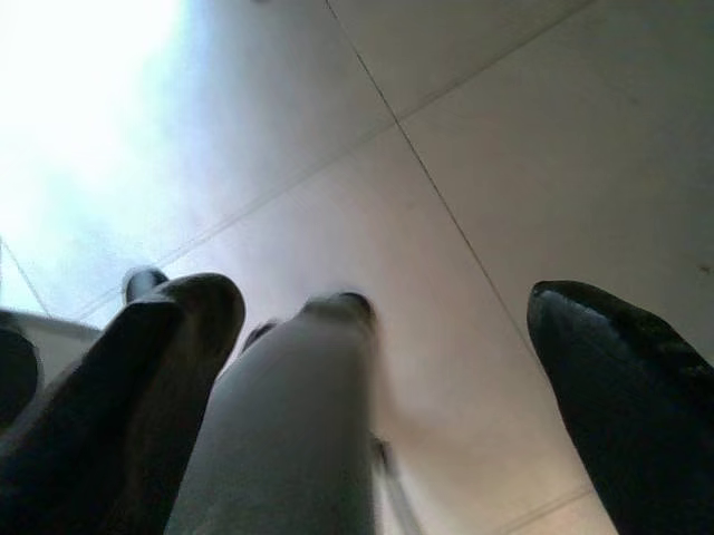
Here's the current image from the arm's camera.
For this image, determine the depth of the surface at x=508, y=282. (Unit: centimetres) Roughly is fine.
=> ~60cm
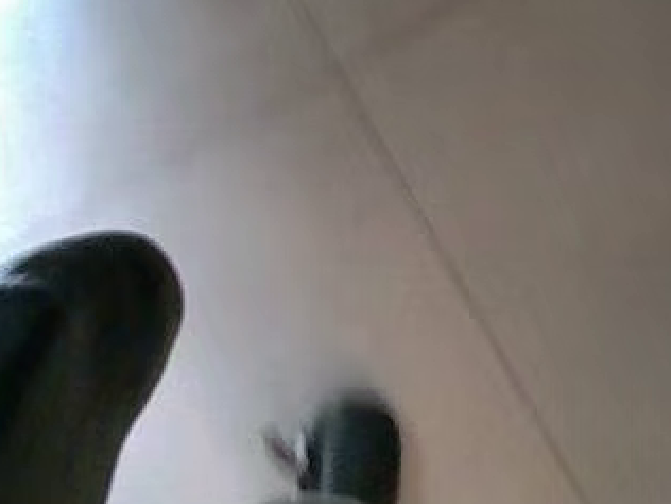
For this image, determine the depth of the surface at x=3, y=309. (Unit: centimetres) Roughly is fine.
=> ~7cm
